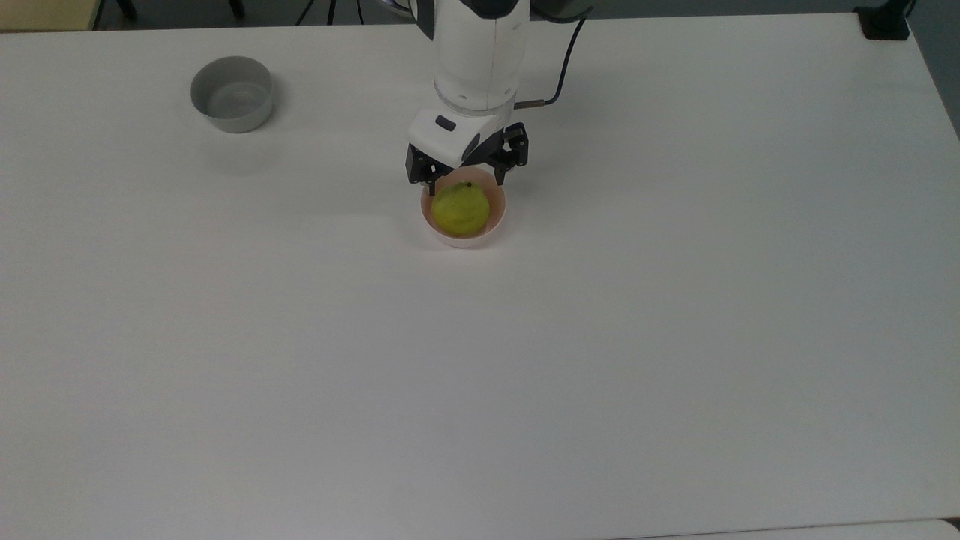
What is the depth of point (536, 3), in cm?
67.2
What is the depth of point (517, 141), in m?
0.801
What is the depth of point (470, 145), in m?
0.681
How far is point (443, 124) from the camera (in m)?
0.680
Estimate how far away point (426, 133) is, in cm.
67.9
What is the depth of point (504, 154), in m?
0.852
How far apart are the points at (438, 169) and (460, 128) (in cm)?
14.2
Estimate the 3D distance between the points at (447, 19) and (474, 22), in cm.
2.9
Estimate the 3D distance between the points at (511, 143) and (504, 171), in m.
0.053
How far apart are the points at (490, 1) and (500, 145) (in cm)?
24.9
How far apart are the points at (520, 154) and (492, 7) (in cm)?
27.6
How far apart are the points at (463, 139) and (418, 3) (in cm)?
13.5
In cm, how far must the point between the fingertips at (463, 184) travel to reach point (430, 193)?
5.1
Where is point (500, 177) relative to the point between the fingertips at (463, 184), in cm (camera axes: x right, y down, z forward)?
4.8, -0.7, -1.6
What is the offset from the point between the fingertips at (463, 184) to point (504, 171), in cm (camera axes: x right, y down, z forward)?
5.3, -1.3, -2.7
